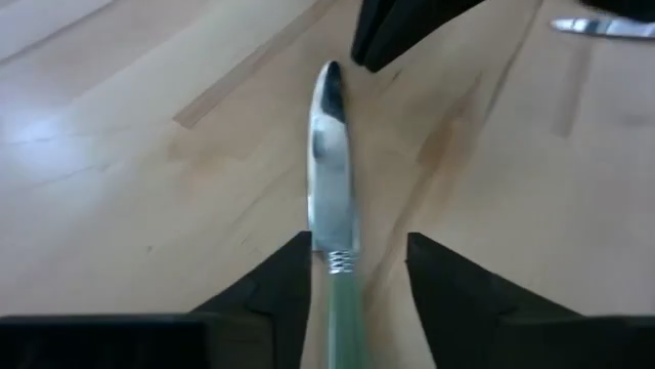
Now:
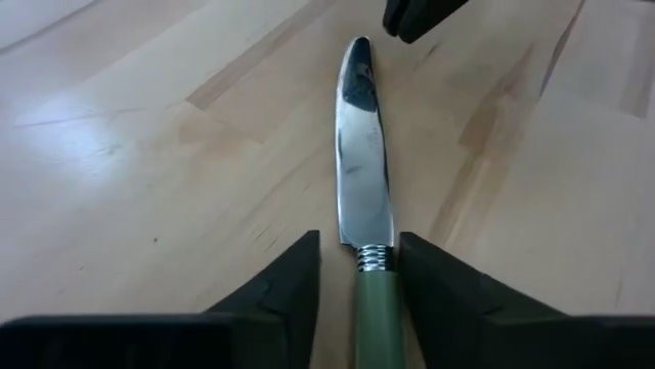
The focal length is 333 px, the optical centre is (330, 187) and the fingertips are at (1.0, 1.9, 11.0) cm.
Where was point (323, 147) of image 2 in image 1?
[298, 162]
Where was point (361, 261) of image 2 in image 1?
[329, 267]
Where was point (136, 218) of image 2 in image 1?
[129, 229]
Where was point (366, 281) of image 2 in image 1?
[334, 284]
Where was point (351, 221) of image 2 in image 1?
[323, 229]
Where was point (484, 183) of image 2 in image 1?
[435, 196]
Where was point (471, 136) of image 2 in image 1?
[426, 156]
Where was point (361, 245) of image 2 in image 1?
[329, 251]
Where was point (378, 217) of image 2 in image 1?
[345, 225]
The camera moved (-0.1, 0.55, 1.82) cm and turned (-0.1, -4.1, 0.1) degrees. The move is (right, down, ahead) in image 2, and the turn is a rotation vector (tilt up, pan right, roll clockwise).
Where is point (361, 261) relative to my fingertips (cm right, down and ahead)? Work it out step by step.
Match in image 1: (329, 267)
Lens distortion: small
With the camera's turn undone = (329, 267) rotated by (0.1, 4.1, -0.1) degrees = (353, 267)
Disparity in x = 353 - 361 = -8 px, too small to triangulate
Estimated depth ≈ 10.3 cm
Right of the camera = (x - centre x) * depth / focal length = (361 - 330) * 10.3 / 333 = 1.0 cm
Down from the camera = (y - centre y) * depth / focal length = (261 - 187) * 10.3 / 333 = 2.3 cm
From the fingertips = (right, down, depth) - fingertips = (1.0, 2.3, 10.3) - (1.0, 1.9, 11.0) = (0.0, 0.4, -0.7) cm
If I closed now, would that point be between the fingertips? yes
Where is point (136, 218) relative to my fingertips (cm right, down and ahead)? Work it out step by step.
Match in image 1: (129, 229)
Lens distortion: small
With the camera's turn undone = (129, 229) rotated by (0.1, 4.1, -0.1) degrees = (160, 227)
Disparity in x = 160 - 136 = 24 px
Pixels from centre = 160 - 330 = -170 px
Depth = (focal length * move right - pixels from centre * move ahead) / disparity = (333 * (-0.1) - (-170) * 1.82) / 24 = (-33.3 - (-309.4)) / 24 = 276.1 / 24 = 11.5 cm
Right of the camera = (x - centre x) * depth / focal length = (136 - 330) * 11.5 / 333 = -6.7 cm
Down from the camera = (y - centre y) * depth / focal length = (218 - 187) * 11.5 / 333 = 1.1 cm
From the fingertips = (right, down, depth) - fingertips = (-6.7, 1.1, 11.5) - (1.0, 1.9, 11.0) = (-7.7, -0.8, 0.5) cm
If I closed now, would that point be between the fingertips? no
